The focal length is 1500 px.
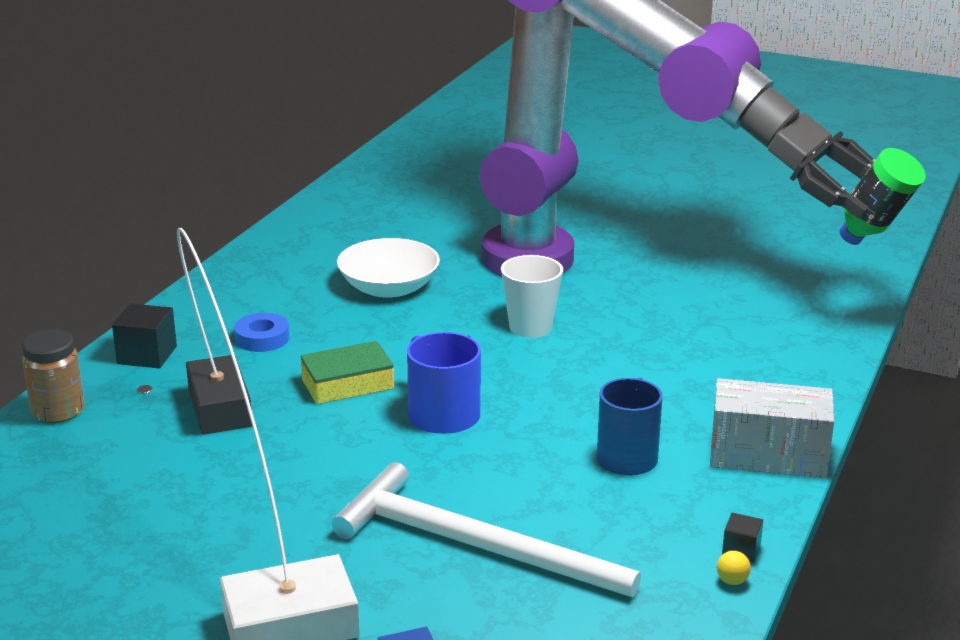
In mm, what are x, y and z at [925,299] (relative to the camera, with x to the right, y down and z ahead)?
(909, -42, 3057)

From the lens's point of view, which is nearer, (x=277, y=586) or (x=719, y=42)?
(x=277, y=586)

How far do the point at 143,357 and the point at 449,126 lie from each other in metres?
0.882

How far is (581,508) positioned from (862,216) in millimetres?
523

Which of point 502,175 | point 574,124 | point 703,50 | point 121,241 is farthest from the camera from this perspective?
point 121,241

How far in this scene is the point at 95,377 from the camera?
70.55 inches

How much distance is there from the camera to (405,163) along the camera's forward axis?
7.810ft

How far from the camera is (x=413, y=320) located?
1.920 metres

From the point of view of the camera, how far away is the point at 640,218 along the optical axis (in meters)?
2.199

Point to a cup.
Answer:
(531, 293)

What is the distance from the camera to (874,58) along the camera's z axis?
2884 mm

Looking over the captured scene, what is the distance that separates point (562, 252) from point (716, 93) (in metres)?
0.329

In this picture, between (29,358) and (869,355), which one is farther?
(869,355)

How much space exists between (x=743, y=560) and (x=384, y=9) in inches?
166.34

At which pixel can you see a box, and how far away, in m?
(772, 428), 1.591 m

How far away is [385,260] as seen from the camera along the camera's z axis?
2.039 m

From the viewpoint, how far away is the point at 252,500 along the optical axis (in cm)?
157.1

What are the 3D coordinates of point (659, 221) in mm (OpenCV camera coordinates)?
(262, -144, 2190)

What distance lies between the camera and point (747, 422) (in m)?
1.593
